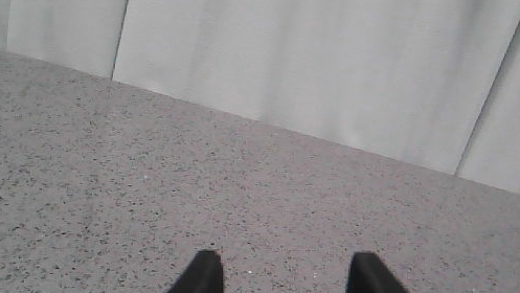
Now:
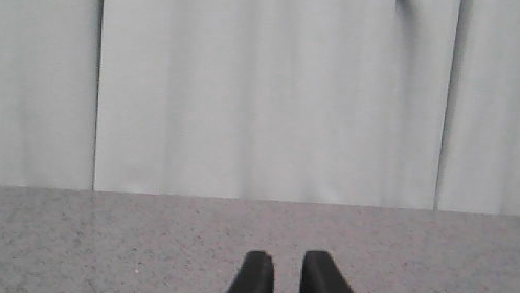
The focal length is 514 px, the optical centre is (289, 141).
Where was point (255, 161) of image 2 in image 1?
[284, 86]
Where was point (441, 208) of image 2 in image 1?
[462, 175]
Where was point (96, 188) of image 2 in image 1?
[115, 78]
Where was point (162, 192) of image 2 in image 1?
[182, 96]
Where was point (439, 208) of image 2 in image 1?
[461, 175]
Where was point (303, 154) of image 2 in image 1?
[336, 89]
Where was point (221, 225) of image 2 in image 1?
[237, 146]
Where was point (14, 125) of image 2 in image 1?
out of view
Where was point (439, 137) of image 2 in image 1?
[483, 103]
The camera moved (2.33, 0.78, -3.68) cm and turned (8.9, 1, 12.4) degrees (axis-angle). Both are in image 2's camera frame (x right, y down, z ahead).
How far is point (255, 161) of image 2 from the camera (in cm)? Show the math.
Same point in image 1: (284, 86)
Lens distortion: small
Corrected for the turn = (284, 86) rotated by (-8.9, -1, -12.4) degrees = (272, 169)
Parallax in x = 272 - 255 = 17 px
Pixels from centre = 272 - 289 = -17 px
Depth = (focal length * move right - pixels from centre * move ahead) / parallax = (514 * 2.33 - (-17) * (-3.68)) / 17 = (1197.62 - 62.56) / 17 = 1135.06 / 17 = 66.8 cm
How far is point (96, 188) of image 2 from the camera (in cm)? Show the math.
Same point in image 1: (115, 78)
Lens distortion: small
Corrected for the turn = (115, 78) rotated by (-8.9, -1, -12.4) degrees = (104, 197)
Parallax in y = 197 - 188 = 9 px, too small to triangulate
Depth: about 63.5 cm
